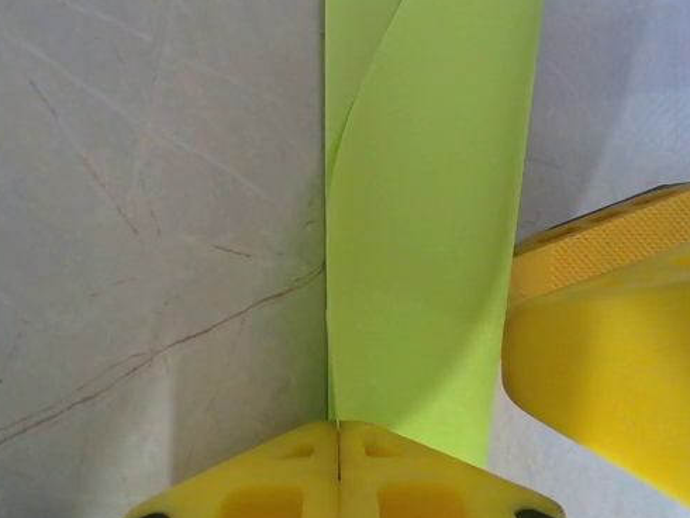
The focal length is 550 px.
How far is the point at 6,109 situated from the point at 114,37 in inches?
0.66

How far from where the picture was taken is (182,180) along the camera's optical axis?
77mm

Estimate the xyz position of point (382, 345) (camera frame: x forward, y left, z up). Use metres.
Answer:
(0.105, -0.007, -0.016)

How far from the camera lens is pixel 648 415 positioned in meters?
0.067

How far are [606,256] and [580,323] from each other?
0.053 meters

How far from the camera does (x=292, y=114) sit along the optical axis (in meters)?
0.091

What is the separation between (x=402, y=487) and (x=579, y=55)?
5.90 inches

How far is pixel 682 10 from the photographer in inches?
9.73

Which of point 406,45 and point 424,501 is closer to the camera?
point 424,501

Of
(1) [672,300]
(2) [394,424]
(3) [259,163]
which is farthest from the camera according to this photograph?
(2) [394,424]

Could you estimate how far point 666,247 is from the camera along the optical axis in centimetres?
12.0

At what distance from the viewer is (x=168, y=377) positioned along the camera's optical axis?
0.077m

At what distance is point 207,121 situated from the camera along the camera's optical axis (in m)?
0.080

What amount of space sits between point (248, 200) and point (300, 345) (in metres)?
0.026

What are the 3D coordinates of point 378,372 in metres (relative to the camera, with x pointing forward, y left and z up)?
(0.104, -0.006, -0.021)

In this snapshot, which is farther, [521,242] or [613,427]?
[521,242]

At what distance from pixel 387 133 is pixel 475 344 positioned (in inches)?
1.92

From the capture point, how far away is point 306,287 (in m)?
0.094

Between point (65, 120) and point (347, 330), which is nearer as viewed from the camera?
point (65, 120)

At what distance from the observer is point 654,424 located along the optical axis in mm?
67

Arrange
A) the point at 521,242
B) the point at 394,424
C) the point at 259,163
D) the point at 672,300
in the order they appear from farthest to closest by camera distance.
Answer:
the point at 521,242, the point at 394,424, the point at 259,163, the point at 672,300

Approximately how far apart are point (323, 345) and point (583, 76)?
131 mm

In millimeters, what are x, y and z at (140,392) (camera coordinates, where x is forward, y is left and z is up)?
(74, 28, -18)
